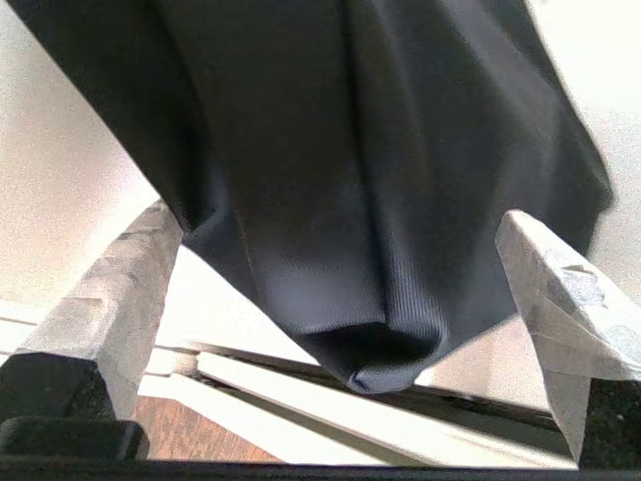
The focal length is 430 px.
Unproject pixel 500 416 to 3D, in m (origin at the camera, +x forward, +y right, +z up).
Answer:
(0.328, 0.135, -0.133)

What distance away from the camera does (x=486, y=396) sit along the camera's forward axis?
0.34 meters

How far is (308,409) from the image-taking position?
0.43m

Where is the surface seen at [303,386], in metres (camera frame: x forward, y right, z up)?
(0.444, -0.019, -0.151)

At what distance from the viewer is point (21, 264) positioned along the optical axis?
523 millimetres

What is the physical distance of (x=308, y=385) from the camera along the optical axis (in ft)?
1.44

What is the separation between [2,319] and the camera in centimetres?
51.0

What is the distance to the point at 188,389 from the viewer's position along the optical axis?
599 millimetres

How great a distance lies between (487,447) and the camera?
0.30 metres

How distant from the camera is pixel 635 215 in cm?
30.9

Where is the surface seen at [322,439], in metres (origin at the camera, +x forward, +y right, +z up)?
(0.387, 0.001, -0.179)

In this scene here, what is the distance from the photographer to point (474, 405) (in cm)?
34.2
